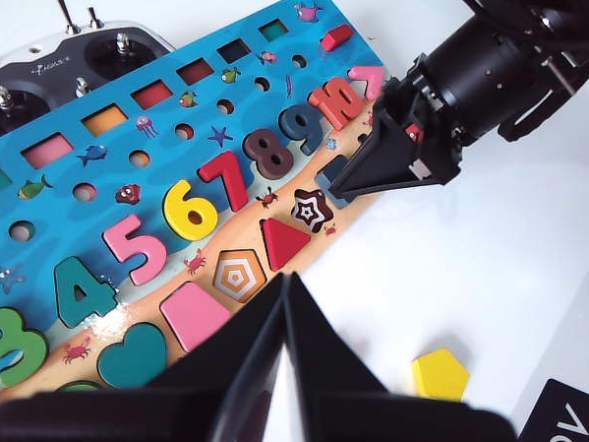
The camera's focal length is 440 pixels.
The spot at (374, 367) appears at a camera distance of 308 mm.
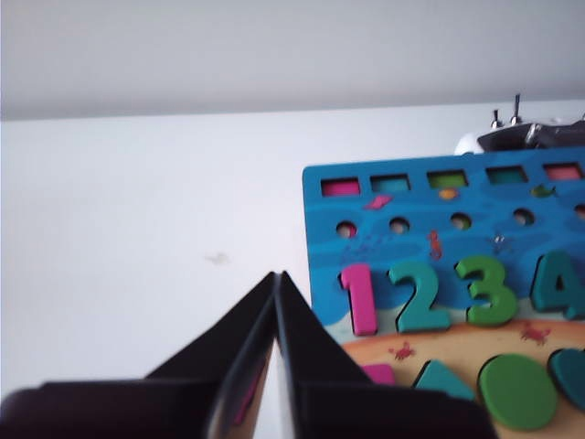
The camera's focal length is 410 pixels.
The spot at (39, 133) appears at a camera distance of 500 mm.
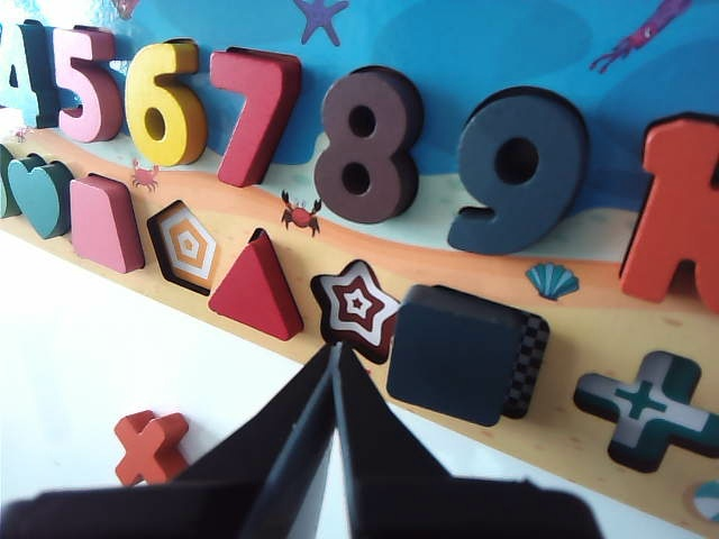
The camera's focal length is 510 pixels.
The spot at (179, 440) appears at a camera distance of 218 mm.
